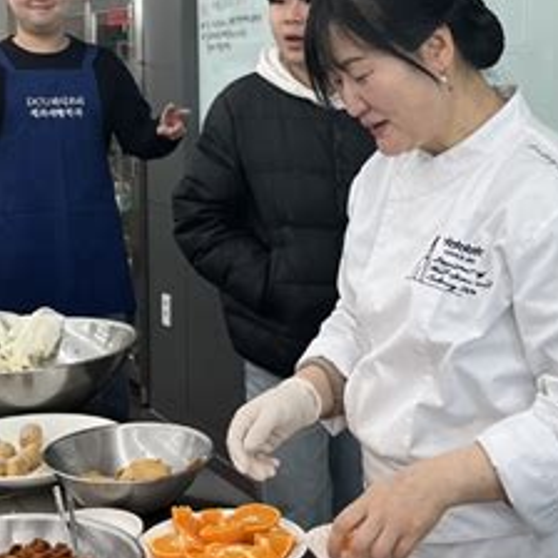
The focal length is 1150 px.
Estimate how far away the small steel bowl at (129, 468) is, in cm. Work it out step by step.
Edges: (44, 457), (213, 457)
True span ≈ 27.2 cm
Span in pixels = 213 − 44 = 169 px
Depth = focal length × true span / span in pixels = 1150 × 27.2 / 169 = 185.1 cm
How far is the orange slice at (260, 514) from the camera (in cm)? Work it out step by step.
Edges: (232, 517), (281, 516)
True span ≈ 7.1 cm
Span in pixels = √((281 − 232)² + (517 − 516)²) = 49 px
Depth = focal length × true span / span in pixels = 1150 × 7.1 / 49 = 166.6 cm
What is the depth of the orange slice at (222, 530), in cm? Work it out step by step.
Edges: (200, 537), (244, 530)
True span ≈ 6.3 cm
Span in pixels = √((244 − 200)² + (537 − 530)²) = 45 px
Depth = focal length × true span / span in pixels = 1150 × 6.3 / 45 = 161.0 cm
